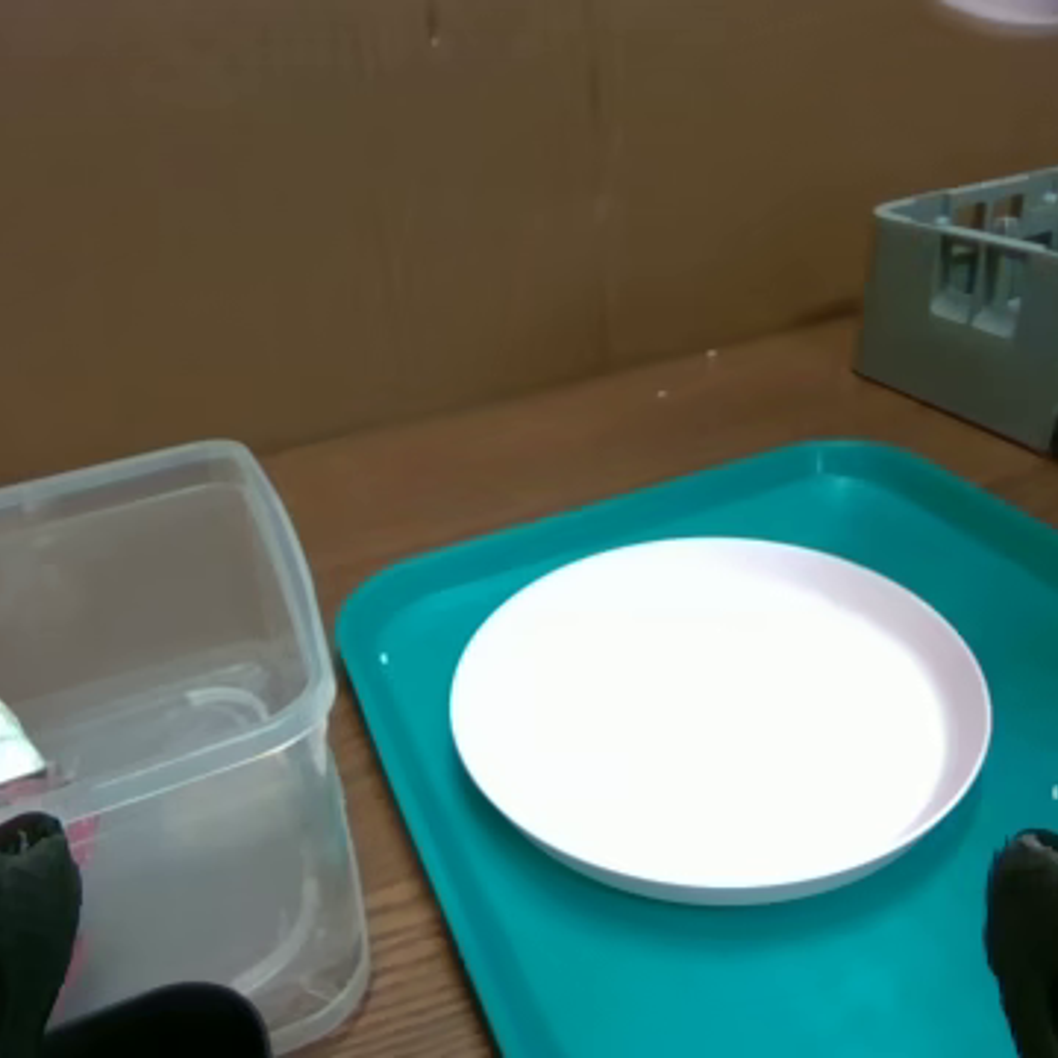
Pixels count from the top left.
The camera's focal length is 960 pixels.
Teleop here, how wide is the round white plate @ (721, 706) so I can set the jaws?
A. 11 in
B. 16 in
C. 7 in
C.

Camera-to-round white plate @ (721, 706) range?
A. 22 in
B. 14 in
B.

